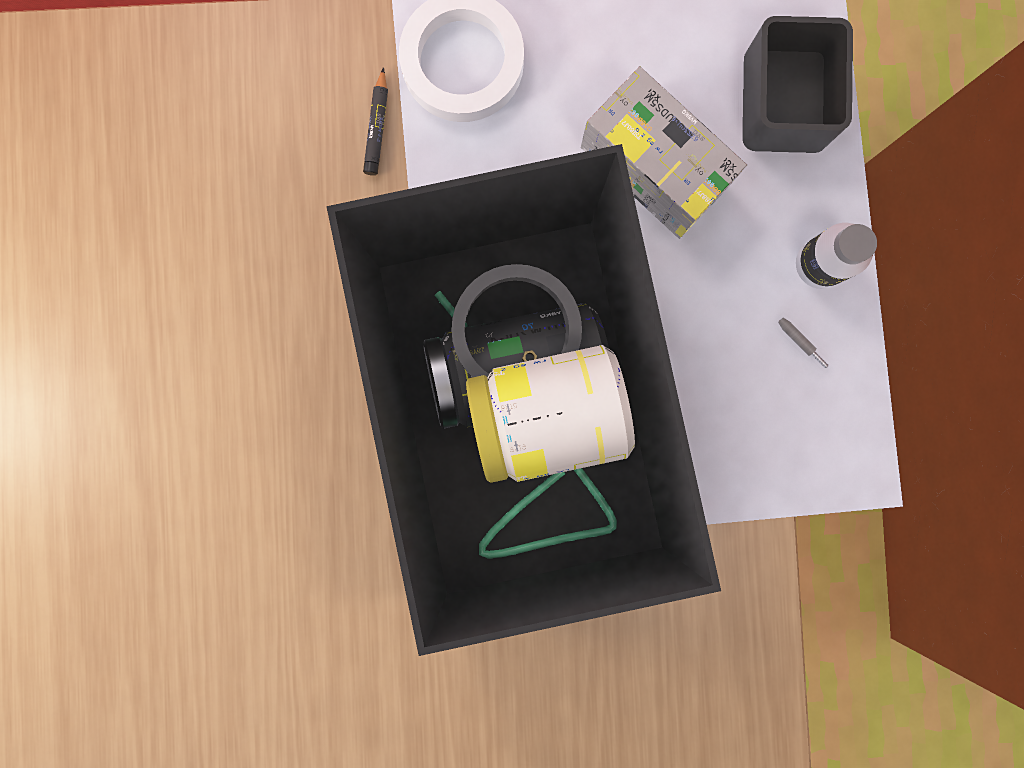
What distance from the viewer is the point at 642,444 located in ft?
2.75

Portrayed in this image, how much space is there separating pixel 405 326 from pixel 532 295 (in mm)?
115

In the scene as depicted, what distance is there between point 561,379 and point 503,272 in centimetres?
11.0

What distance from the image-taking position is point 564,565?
0.85 meters

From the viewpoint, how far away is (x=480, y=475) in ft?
2.81

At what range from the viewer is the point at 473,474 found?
0.86 metres

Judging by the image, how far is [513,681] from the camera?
0.85 m

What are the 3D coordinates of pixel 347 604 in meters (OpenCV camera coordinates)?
(-0.143, 0.191, 0.855)

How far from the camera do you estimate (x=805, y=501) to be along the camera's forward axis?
2.815 feet

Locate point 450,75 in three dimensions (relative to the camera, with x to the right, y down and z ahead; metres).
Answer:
(-0.055, -0.275, 0.879)

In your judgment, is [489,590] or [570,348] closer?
[570,348]

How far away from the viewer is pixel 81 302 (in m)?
0.87

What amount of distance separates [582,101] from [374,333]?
1.016ft

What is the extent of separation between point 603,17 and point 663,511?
0.44 metres

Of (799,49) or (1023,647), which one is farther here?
(1023,647)

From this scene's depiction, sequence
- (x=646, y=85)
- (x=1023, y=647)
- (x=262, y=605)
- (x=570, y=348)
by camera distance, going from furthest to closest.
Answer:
(x=1023, y=647) > (x=262, y=605) > (x=646, y=85) > (x=570, y=348)

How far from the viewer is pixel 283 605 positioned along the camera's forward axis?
2.804 feet
